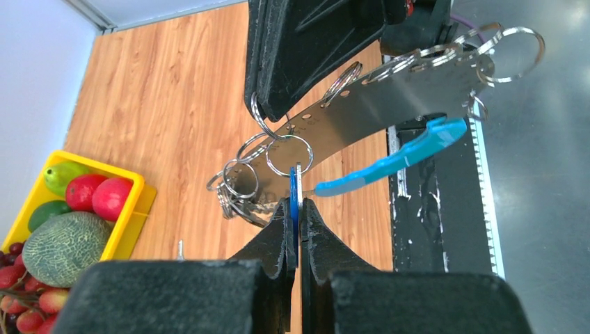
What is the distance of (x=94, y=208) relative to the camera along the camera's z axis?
1.653ft

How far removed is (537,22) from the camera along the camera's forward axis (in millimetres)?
448

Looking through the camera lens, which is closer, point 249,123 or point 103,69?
point 249,123

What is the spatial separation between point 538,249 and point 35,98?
0.950 meters

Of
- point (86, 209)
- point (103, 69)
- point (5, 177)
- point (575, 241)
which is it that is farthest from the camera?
point (103, 69)

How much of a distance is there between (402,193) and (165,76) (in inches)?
21.49

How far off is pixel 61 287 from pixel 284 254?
55.5 centimetres

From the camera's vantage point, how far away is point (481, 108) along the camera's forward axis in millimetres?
436

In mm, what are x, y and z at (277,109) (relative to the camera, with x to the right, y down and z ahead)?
(-9, -25, 123)

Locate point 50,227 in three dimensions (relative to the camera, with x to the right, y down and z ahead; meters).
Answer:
(-0.384, 0.089, 0.456)

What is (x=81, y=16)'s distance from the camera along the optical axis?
0.757m

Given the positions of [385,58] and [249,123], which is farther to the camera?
[249,123]

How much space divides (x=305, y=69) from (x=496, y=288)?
11.4cm

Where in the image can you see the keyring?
[341, 83]

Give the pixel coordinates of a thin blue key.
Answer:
(295, 186)

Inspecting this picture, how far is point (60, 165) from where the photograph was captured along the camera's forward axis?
55.2 centimetres

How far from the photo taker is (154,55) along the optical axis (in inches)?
26.91

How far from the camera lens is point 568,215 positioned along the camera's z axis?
14.44 inches

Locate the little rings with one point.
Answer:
(236, 193)

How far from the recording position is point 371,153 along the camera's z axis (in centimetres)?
46.8
